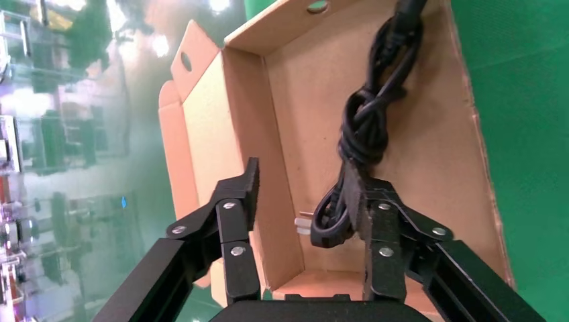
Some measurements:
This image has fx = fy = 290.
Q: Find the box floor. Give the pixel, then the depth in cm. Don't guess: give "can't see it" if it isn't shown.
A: 440,162, 21 cm
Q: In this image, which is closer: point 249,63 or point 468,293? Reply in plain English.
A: point 468,293
